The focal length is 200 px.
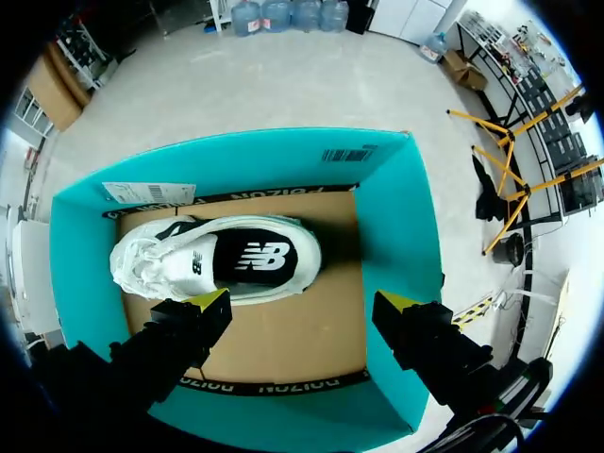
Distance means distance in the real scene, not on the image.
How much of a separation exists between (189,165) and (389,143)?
158 millimetres

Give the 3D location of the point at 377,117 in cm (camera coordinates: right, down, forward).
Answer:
(12.4, -17.9, 29.0)

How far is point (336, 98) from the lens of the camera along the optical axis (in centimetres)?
28.8

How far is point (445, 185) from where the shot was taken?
0.287 meters

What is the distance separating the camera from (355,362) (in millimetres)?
232

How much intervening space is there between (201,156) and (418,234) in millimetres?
172

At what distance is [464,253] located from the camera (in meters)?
0.276

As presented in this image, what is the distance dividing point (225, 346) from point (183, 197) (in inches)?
8.16

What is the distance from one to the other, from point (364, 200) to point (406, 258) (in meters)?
0.097

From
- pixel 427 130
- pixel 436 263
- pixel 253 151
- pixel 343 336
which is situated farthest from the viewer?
pixel 427 130

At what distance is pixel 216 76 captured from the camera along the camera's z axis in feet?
0.917

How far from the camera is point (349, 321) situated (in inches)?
9.53

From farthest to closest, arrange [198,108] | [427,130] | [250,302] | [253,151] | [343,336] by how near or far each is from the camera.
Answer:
[427,130]
[198,108]
[343,336]
[250,302]
[253,151]

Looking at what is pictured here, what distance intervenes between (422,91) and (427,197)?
1.283 ft

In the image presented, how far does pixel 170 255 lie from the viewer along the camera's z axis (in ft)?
0.510

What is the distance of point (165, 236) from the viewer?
173 mm

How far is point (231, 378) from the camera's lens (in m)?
0.215

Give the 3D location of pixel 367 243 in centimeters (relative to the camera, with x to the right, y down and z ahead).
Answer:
(7.7, 2.6, 23.3)

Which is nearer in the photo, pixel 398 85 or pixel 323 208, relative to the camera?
pixel 323 208

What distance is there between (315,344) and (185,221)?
0.755 feet

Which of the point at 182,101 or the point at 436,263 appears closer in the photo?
the point at 436,263

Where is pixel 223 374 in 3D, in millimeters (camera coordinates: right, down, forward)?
(-120, 226, 215)

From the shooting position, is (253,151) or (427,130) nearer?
(253,151)
